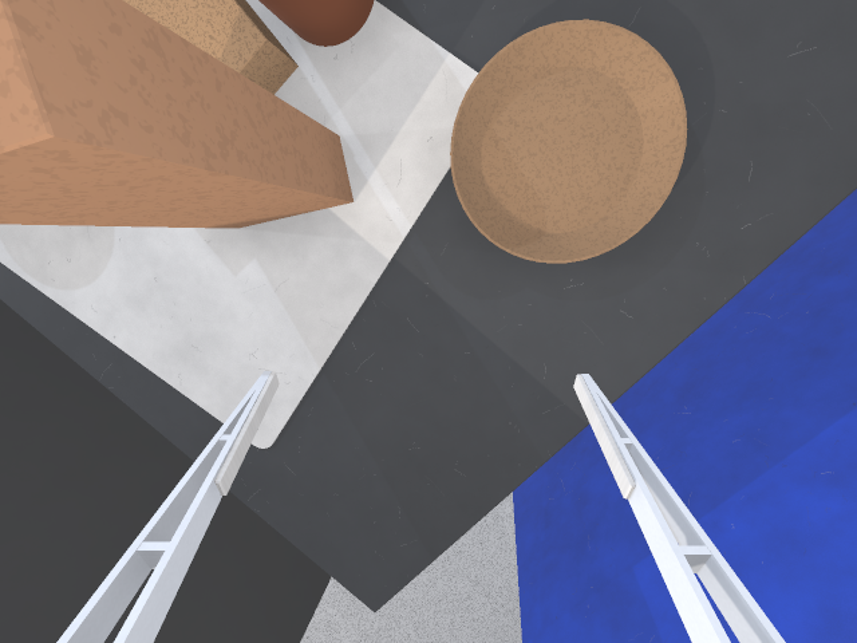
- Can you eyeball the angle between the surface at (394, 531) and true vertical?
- ~90 degrees
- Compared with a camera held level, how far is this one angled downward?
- ~74 degrees
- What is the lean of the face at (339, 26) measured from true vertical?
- ~3 degrees
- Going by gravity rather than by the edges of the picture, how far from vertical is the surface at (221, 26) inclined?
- ~90 degrees
